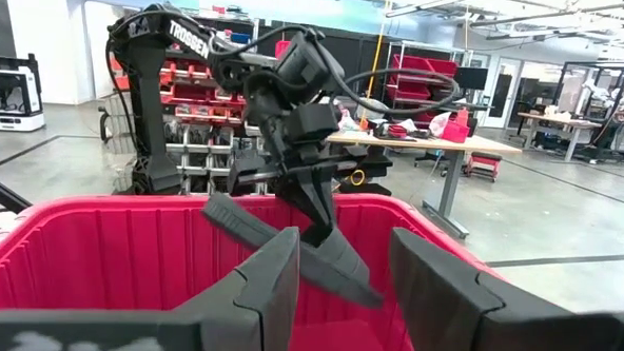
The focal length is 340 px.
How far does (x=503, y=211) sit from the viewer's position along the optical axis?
3.375 metres

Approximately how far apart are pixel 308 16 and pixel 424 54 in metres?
1.762

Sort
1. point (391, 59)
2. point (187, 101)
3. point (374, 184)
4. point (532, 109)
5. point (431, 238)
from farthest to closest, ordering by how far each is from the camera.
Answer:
point (532, 109), point (391, 59), point (374, 184), point (187, 101), point (431, 238)

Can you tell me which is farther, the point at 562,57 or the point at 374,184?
the point at 562,57

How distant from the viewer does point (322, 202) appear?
407 millimetres

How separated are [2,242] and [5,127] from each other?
5.226 m

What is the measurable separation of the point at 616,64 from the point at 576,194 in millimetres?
2785

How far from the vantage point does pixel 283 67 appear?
431 millimetres

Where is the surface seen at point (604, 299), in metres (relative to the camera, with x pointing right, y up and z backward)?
(1.831, -0.779, -2.119)

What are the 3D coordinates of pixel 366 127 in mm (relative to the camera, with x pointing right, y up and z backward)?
(405, 361, -2571)

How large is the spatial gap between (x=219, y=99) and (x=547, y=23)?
19.036 feet

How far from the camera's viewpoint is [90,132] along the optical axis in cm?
447.7

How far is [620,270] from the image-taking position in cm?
250.5

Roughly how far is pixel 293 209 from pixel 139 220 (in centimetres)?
18.2

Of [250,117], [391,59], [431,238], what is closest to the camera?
[431,238]

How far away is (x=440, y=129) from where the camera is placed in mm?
2689

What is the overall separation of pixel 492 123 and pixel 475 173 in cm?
191.9

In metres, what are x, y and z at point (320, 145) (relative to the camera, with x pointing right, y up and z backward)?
(0.011, 0.037, -0.431)

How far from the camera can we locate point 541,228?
3071mm

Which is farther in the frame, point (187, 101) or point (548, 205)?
point (548, 205)

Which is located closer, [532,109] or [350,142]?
[350,142]

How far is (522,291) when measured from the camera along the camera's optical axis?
0.065m

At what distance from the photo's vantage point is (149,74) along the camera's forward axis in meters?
0.601
